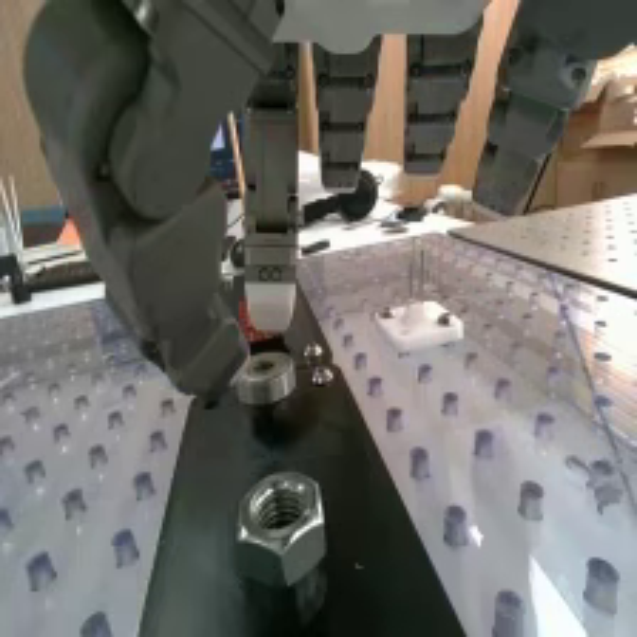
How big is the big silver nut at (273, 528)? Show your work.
Real span: about 1.8 cm
Opposite edges: (237, 528), (322, 528)
Span in pixels = 322 - 237 = 85 px
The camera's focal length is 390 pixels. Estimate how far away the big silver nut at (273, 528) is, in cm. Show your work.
Distance from the camera = focal length * real span / span in pixels = 390 * 1.8 / 85 = 8.3 cm
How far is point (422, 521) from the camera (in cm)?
11.2
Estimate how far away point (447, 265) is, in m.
0.326
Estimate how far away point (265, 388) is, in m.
0.141
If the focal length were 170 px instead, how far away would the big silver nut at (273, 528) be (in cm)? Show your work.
Distance from the camera = focal length * real span / span in pixels = 170 * 1.8 / 85 = 3.6 cm
